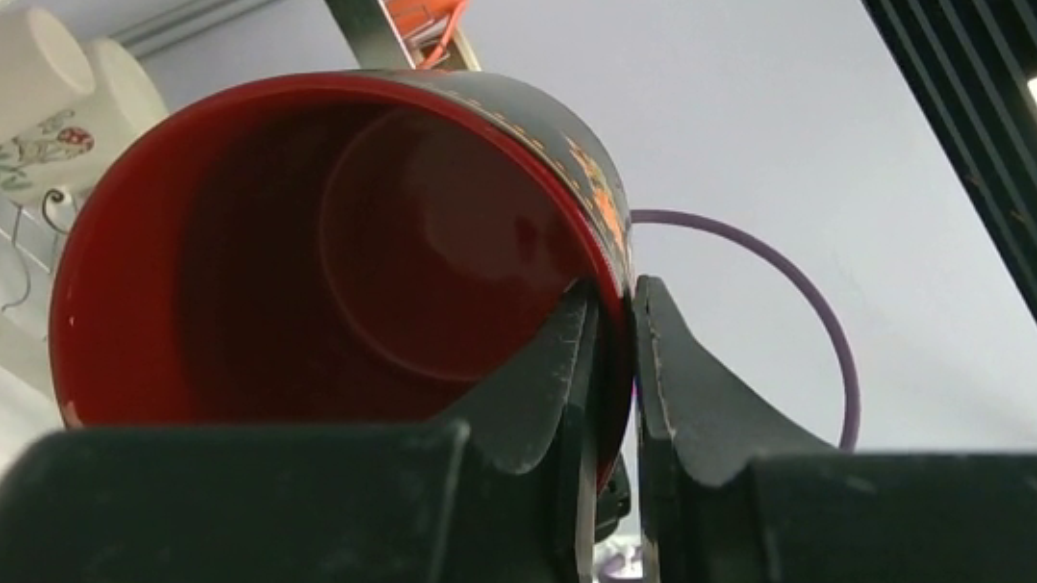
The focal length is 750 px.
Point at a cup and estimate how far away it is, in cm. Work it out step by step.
Pixel: (72, 147)
Endpoints: (10, 196), (140, 67)
Apparent span = √((140 − 10)² + (196 − 67)²) = 183 px
True span ≈ 13.7 cm
Distance from the camera = focal length × true span / apparent span = 750 × 13.7 / 183 = 56.1 cm
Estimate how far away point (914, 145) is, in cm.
95.7
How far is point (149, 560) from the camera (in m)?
0.031
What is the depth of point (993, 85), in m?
2.405
